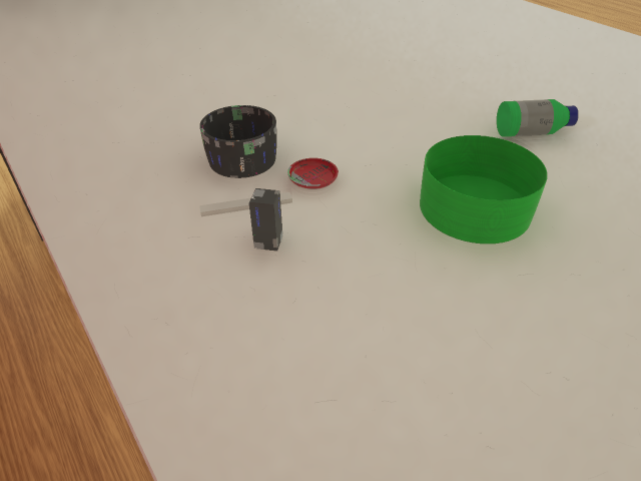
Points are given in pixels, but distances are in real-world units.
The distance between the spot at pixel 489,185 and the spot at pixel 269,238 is 0.301 m.
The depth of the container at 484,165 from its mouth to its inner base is 0.059 m.
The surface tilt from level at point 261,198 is 2°.
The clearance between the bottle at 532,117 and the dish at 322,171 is 0.262 m.
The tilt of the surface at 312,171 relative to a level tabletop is 0°.
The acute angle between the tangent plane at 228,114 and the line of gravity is 1°.
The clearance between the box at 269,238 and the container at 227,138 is 0.115 m.
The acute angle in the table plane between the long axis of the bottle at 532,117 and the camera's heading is 85°.
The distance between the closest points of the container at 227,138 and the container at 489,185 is 0.202 m.
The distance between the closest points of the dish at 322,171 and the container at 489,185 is 0.110 m.
